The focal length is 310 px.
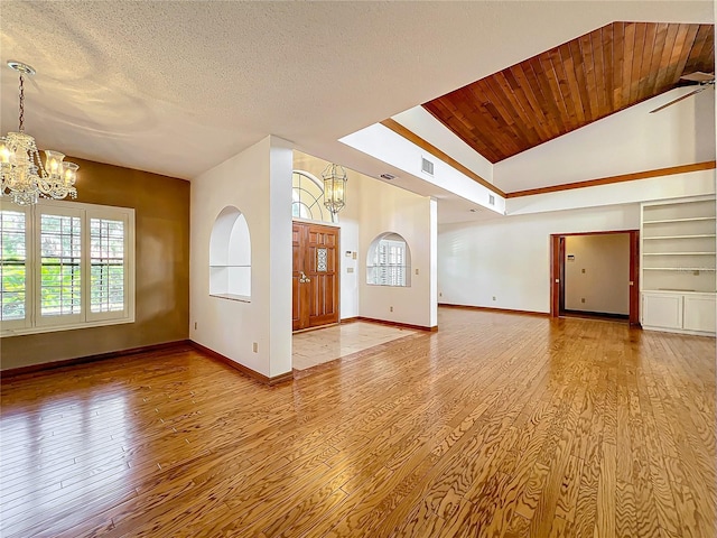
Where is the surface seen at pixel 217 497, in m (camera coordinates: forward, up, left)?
(1.72, -1.26, 0.78)

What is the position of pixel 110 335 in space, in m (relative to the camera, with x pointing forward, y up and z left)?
(4.33, -0.93, 3.46)

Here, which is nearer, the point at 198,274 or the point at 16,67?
the point at 16,67

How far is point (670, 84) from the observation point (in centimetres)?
584

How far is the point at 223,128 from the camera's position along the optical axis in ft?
10.2

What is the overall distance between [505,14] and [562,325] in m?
6.66

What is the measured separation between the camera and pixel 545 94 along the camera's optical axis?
5363mm

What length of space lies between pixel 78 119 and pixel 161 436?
2.97 meters

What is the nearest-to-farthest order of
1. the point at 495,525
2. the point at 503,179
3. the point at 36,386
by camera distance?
the point at 495,525 → the point at 36,386 → the point at 503,179

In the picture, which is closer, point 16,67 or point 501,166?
point 16,67

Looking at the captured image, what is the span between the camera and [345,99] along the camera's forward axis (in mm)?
2514

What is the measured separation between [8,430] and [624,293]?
11.1 meters

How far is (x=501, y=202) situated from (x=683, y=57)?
3.75 meters

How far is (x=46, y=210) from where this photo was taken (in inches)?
151

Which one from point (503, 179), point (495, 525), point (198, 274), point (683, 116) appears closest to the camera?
point (495, 525)

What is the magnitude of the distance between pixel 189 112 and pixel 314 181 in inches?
149

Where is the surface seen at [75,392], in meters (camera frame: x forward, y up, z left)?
(3.15, -1.25, 2.87)

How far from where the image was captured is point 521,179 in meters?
7.82

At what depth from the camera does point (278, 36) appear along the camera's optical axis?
183cm

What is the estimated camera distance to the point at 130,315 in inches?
177

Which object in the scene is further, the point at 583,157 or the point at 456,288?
the point at 456,288

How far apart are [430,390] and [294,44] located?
3119 mm

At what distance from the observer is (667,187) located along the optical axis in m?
6.01
